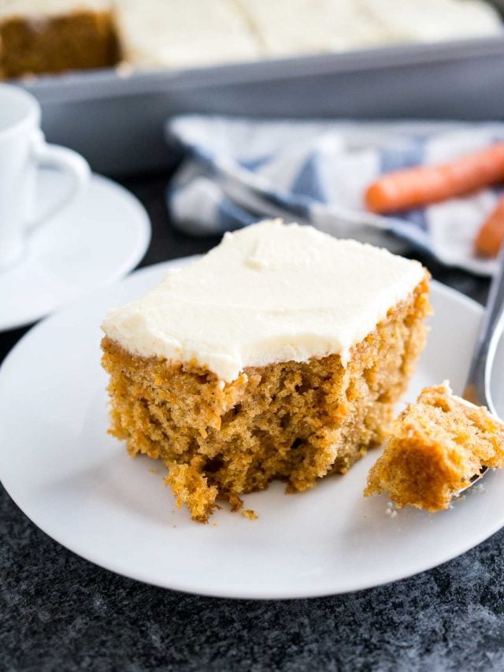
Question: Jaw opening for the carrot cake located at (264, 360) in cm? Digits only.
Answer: 6.7

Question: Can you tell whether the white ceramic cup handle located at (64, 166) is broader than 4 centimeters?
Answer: no

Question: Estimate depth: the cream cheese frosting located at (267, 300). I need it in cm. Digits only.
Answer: 34.7

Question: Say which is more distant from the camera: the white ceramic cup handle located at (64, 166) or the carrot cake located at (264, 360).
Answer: white ceramic cup handle

